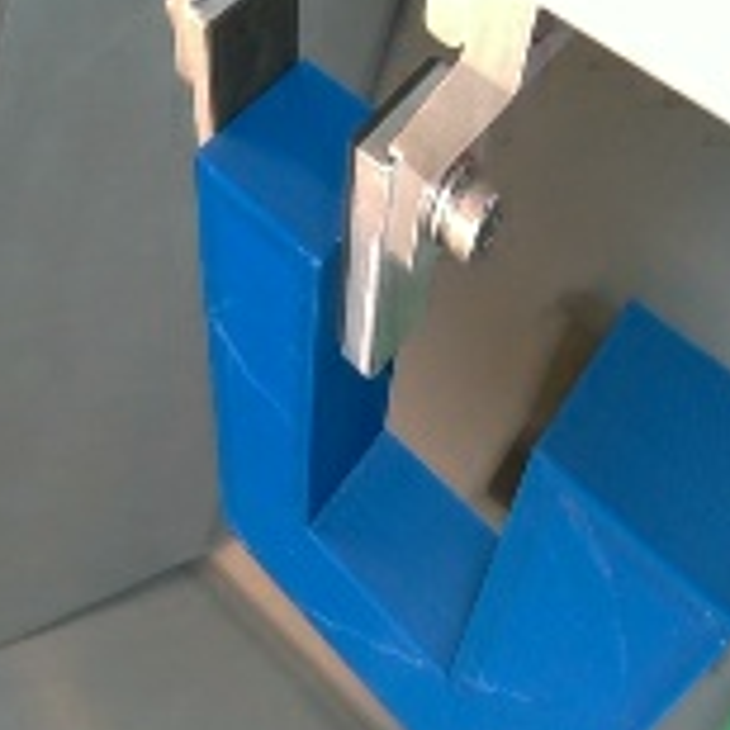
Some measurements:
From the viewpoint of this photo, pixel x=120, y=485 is 467 mm away.
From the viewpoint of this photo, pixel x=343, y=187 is 131 mm away.
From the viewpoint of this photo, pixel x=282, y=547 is 178 mm away.
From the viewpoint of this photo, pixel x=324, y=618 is 179 mm away.
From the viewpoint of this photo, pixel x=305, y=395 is 141 mm away.
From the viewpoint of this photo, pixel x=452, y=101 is 110 mm away.
